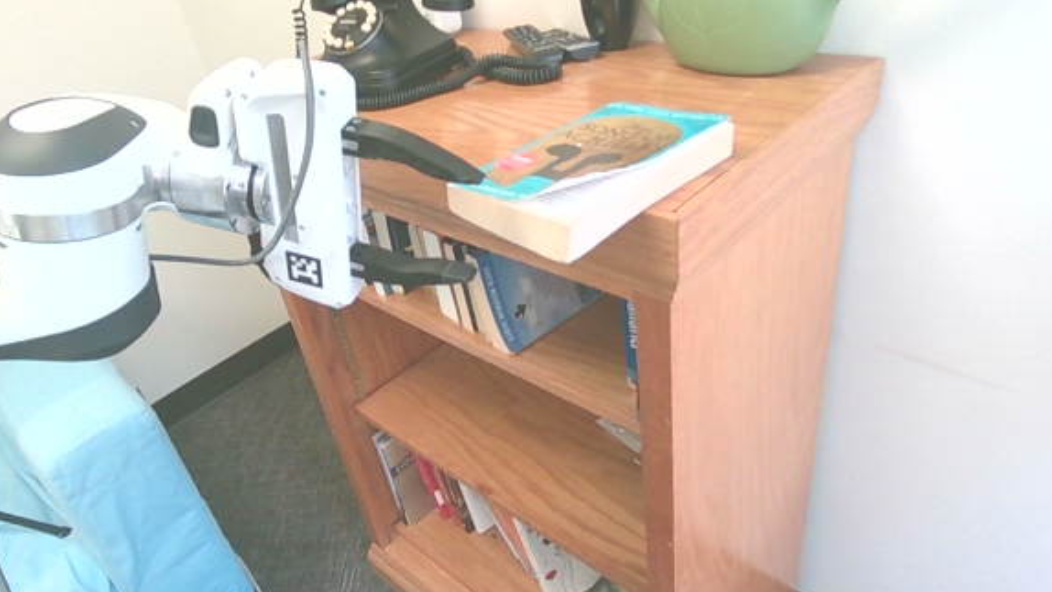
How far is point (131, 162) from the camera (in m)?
0.490
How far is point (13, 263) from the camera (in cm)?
47.5
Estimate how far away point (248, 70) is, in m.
0.508
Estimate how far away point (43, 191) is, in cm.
44.9
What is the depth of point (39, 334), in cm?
49.6
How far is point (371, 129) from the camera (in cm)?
50.4
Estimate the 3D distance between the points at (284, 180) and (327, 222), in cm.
4.3
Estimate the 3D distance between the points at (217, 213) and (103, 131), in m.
0.092
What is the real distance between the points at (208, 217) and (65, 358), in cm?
13.9
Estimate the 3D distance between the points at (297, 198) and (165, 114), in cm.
12.1
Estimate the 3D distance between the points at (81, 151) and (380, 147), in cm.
18.8
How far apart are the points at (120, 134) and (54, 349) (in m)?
0.157
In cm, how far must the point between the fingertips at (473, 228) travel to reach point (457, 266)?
4.1
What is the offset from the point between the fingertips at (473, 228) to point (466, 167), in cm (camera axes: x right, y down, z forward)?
-0.4, -3.9, -3.0
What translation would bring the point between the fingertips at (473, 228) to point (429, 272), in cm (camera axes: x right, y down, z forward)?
-3.4, 3.2, 2.5
